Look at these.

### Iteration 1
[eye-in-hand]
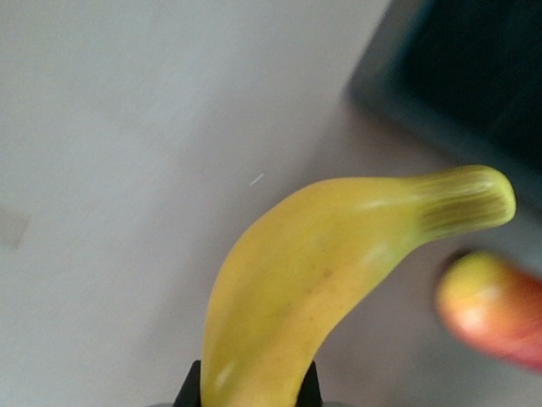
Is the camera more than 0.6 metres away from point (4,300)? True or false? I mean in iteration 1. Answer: false

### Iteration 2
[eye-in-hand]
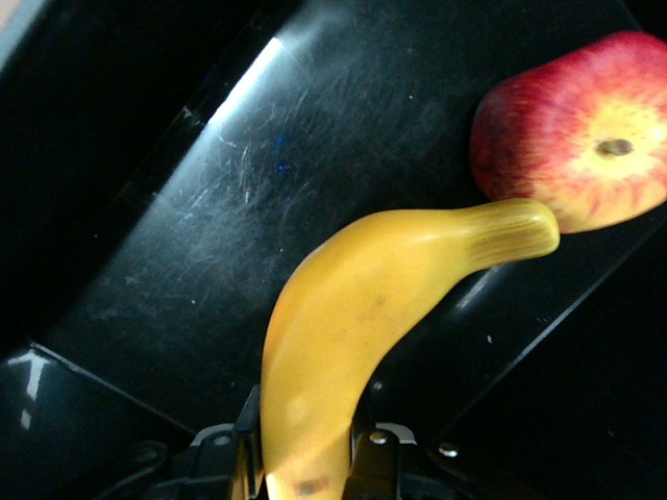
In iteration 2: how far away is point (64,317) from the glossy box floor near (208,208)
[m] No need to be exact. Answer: roughly 0.09 metres
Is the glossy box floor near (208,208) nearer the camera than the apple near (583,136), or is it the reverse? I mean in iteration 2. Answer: the apple
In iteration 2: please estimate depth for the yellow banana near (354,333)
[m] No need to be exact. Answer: roughly 0.11 metres
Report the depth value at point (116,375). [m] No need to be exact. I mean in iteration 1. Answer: roughly 0.29 metres
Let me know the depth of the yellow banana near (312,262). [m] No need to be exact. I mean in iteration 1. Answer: roughly 0.11 metres
